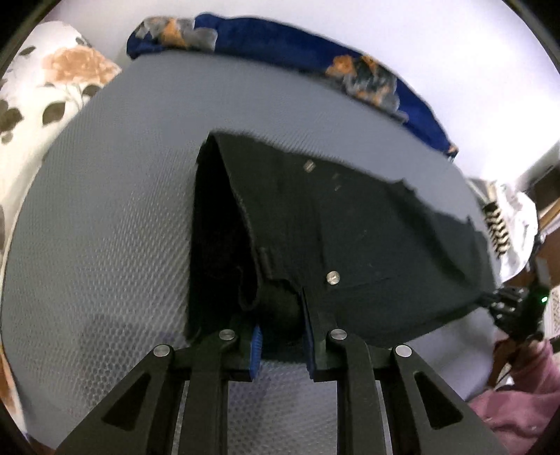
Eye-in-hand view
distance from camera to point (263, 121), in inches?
Point (263, 121) sits about 10.4in away.
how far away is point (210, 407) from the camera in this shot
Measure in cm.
Somewhere near 4.3cm.
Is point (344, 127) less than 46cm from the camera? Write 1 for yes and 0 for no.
1
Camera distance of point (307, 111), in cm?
About 31.5cm.
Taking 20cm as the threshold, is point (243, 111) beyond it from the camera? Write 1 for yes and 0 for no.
1
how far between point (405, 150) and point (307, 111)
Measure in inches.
Estimated: 10.5in.
